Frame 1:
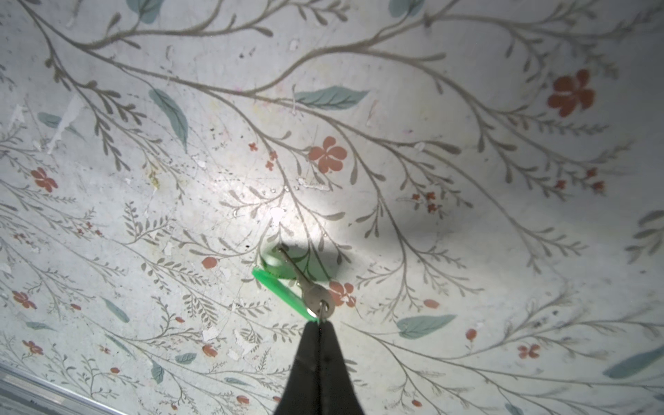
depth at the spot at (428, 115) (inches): 4
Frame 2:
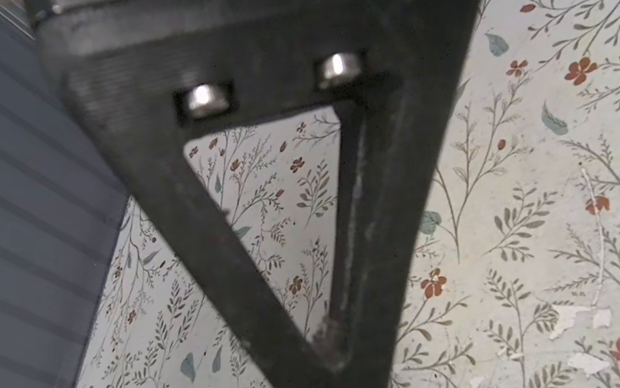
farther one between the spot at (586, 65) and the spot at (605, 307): spot at (586, 65)
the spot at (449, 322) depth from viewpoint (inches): 13
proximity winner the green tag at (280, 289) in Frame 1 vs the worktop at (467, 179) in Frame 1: worktop
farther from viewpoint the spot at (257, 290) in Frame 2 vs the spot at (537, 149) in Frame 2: spot at (537, 149) in Frame 2
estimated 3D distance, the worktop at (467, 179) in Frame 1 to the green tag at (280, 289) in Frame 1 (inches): 4
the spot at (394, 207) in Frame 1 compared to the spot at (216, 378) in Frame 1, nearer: spot at (394, 207) in Frame 1
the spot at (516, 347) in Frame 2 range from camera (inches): 12
